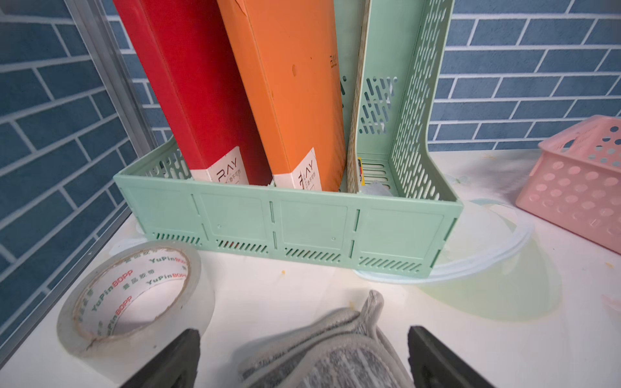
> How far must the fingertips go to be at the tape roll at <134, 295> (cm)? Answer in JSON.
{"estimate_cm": 19.4}
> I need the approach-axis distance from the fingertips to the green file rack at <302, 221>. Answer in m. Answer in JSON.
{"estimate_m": 0.114}
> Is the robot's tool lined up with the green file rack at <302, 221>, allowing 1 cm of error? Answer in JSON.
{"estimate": false}
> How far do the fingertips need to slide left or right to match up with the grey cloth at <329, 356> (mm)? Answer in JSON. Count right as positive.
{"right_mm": 17}
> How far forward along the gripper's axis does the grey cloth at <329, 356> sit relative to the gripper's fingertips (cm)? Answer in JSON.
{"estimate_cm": 2.9}
